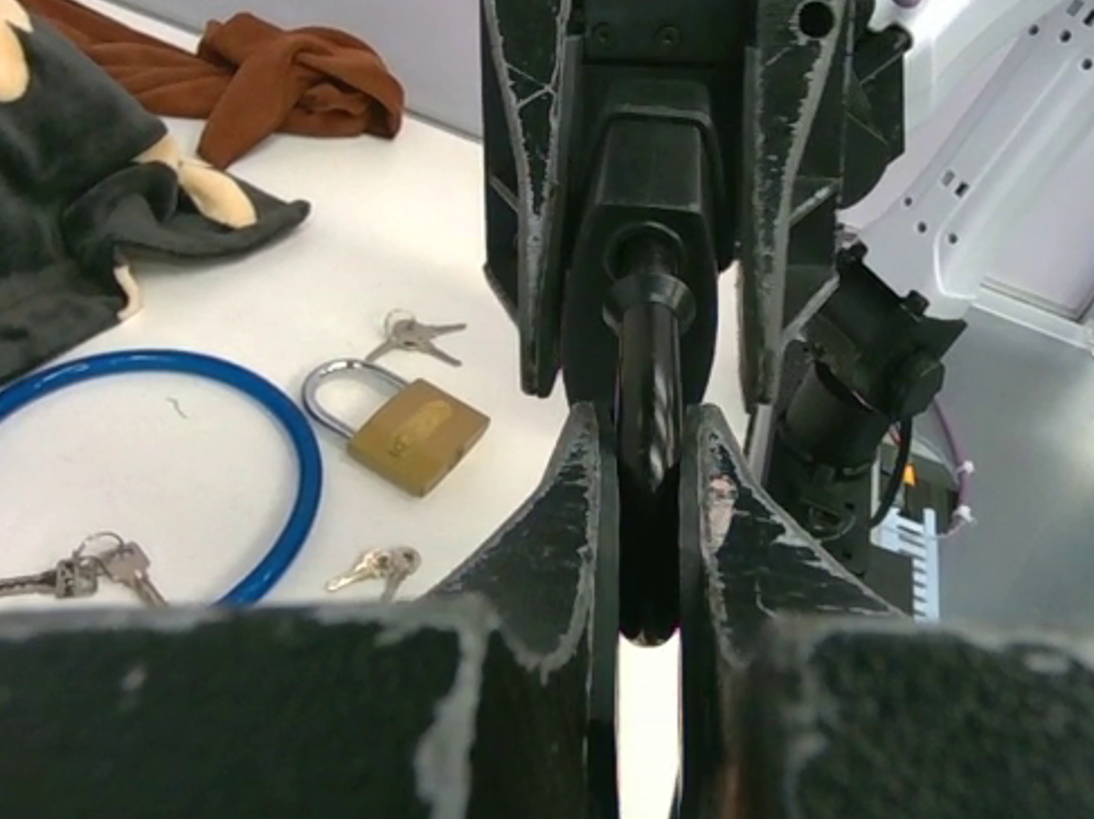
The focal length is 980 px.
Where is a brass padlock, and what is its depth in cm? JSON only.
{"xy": [424, 428], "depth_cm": 53.8}
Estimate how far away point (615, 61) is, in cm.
21.4
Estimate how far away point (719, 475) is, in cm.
10.8
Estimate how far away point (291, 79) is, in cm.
71.6
